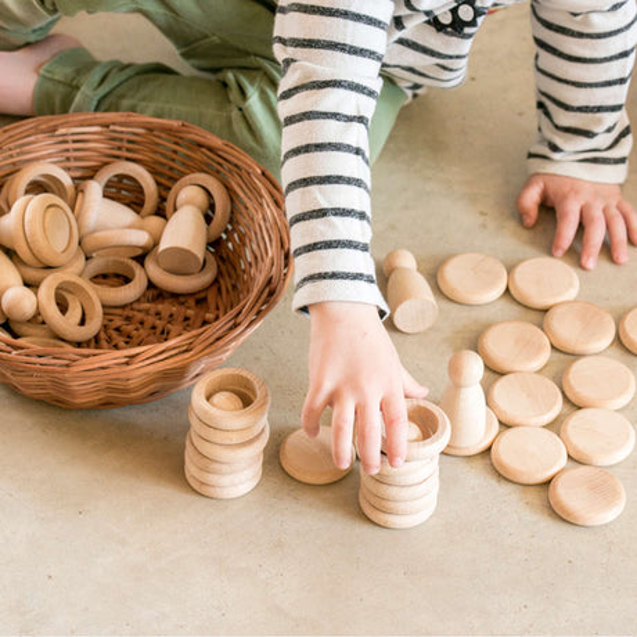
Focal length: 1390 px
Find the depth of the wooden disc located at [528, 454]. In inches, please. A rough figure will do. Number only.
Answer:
35
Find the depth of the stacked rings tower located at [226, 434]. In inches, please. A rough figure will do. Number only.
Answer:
33
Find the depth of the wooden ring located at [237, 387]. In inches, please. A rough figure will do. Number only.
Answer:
34
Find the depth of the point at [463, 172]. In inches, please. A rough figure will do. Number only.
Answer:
45
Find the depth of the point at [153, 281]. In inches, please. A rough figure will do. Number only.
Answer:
38
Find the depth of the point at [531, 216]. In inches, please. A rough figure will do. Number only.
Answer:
42
